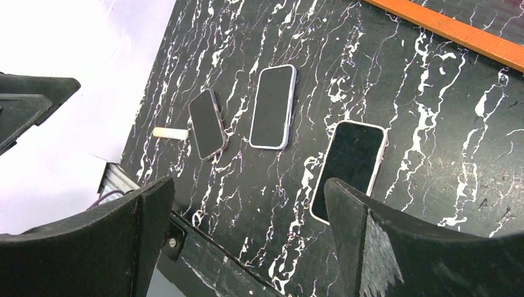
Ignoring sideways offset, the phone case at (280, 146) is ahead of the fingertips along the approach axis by 21.1 cm.
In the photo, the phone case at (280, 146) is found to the right of the gripper.
